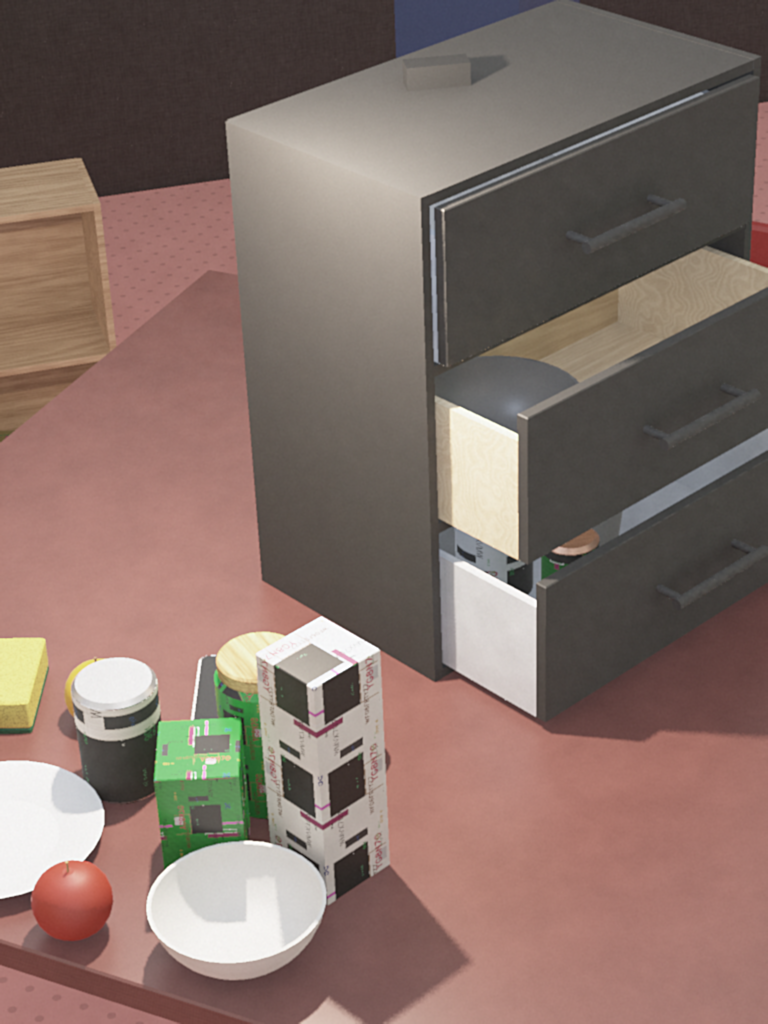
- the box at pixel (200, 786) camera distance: 5.8 feet
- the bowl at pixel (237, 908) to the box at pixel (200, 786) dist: 0.4 feet
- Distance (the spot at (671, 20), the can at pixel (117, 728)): 12.9 feet
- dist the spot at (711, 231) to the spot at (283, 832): 2.3 feet
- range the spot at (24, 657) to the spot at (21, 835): 0.7 feet
